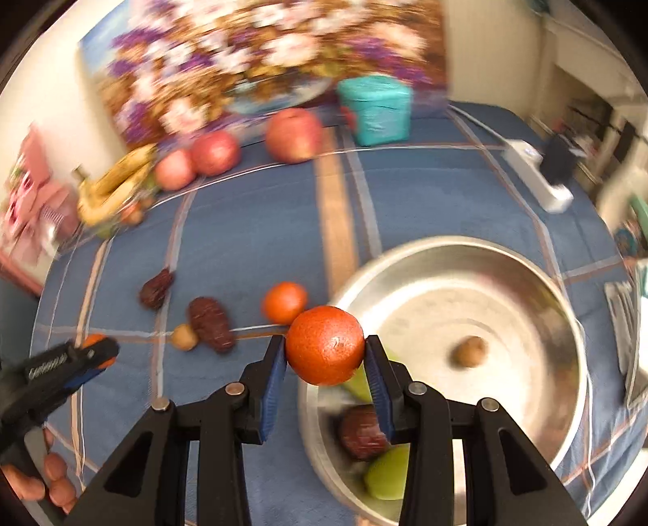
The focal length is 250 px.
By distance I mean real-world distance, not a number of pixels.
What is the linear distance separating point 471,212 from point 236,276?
0.250 metres

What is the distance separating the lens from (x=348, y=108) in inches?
11.25

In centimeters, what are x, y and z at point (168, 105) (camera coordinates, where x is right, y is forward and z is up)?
(-25.4, 29.2, 26.6)

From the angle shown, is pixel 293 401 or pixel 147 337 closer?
pixel 293 401

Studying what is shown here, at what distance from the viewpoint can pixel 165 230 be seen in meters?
0.302

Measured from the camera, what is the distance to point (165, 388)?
0.190 metres

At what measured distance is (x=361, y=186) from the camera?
0.264 m

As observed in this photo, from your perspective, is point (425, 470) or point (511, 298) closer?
point (425, 470)

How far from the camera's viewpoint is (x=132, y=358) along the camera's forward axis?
0.212 m

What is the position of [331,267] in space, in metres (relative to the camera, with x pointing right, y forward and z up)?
(0.007, 0.223, -0.004)

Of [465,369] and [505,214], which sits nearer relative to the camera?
[465,369]

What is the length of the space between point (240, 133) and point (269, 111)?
6.0 cm

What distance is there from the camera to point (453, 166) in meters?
0.267

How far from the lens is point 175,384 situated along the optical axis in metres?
0.192

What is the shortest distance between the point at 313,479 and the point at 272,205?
0.890 ft

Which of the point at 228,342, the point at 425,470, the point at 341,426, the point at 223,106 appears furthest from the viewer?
the point at 223,106

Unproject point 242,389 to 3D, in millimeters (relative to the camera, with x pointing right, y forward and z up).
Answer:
(-28, 74, -43)

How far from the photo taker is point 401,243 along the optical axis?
8.72 inches

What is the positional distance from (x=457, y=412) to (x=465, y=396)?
11.7 cm

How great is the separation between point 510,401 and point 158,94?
0.592m

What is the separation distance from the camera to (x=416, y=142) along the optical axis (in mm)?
302

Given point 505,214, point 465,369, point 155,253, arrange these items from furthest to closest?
point 155,253
point 505,214
point 465,369

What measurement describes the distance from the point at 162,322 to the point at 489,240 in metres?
0.355
